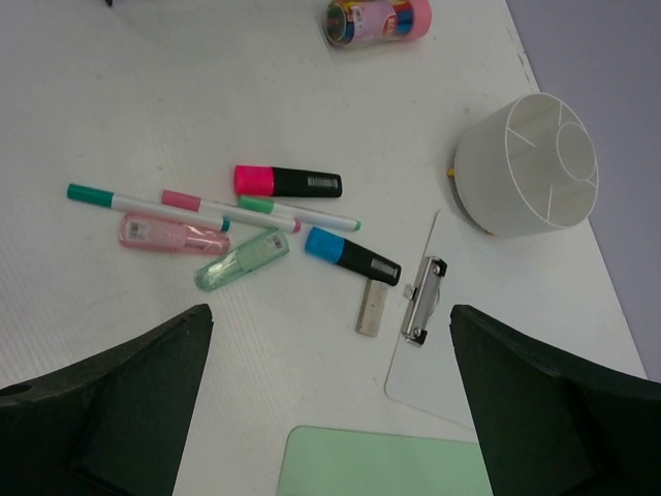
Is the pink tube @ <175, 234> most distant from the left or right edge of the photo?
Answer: right
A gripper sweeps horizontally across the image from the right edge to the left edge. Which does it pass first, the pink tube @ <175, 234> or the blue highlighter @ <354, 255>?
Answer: the blue highlighter
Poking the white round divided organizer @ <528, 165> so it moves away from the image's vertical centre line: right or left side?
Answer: left
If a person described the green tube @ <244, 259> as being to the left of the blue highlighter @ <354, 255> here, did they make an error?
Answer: no
